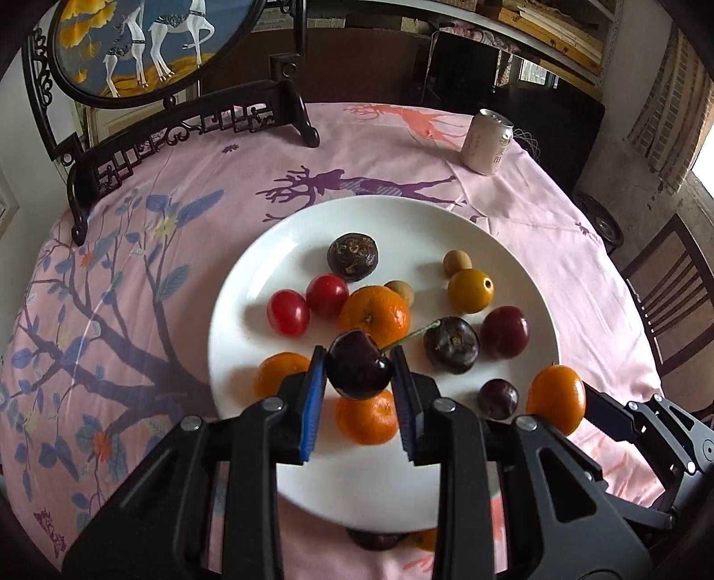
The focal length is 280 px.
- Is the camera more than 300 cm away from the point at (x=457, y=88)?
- No
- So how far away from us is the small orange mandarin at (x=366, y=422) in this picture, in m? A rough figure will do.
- About 0.13 m
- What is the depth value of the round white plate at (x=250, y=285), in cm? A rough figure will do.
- About 19 cm
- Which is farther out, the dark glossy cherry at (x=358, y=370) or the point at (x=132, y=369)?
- The point at (x=132, y=369)
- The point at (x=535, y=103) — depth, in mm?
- About 1284 mm
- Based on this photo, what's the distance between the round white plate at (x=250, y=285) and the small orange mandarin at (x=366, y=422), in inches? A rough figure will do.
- About 5 in
